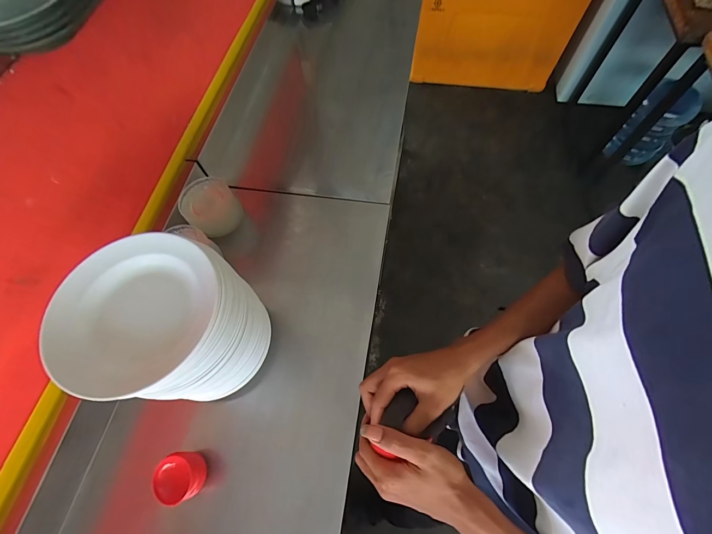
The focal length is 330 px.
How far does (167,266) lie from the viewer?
46.7cm

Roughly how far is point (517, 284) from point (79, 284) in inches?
66.35

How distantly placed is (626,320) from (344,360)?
59.7cm

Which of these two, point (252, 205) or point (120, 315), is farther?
point (252, 205)

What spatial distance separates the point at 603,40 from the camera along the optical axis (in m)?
1.894

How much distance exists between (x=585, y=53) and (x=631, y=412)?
103.18 inches

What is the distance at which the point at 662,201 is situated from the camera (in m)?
0.261

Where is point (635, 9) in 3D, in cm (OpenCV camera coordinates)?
(144.6, -133.1, 169.3)

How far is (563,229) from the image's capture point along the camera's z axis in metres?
1.730

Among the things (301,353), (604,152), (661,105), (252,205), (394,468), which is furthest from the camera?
(604,152)

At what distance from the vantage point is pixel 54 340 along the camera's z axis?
0.399 meters

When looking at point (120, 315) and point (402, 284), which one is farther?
point (402, 284)

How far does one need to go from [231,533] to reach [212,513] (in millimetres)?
50

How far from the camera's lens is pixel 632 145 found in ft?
5.639

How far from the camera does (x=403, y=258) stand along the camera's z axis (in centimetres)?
170.6

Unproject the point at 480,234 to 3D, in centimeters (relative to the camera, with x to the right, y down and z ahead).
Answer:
(64.8, -17.2, 170.6)

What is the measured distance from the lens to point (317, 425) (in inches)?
28.16

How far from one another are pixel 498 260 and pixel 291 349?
130.0 cm

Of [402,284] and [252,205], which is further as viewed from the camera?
[402,284]

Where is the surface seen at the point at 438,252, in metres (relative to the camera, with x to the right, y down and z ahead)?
(0.430, -0.075, 1.705)

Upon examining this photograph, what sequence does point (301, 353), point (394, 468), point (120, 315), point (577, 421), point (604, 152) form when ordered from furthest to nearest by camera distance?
point (604, 152) → point (301, 353) → point (120, 315) → point (394, 468) → point (577, 421)

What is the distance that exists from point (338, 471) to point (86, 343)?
515 millimetres

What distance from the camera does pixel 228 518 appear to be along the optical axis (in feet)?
1.944
